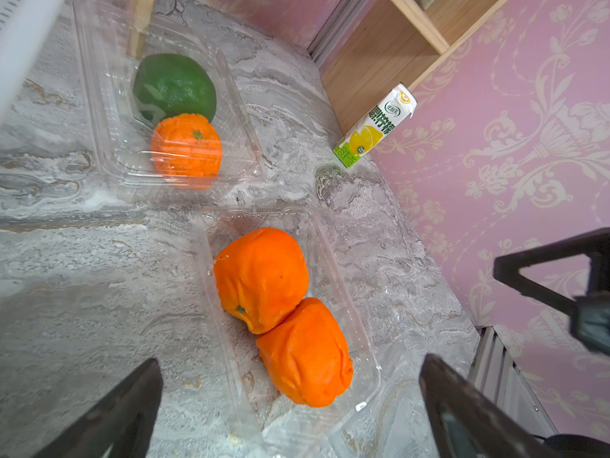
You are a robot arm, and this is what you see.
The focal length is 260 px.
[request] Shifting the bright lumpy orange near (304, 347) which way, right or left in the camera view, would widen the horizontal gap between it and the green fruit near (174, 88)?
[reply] Right
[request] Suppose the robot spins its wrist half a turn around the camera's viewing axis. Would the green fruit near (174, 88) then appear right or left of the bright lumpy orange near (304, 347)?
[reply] Right
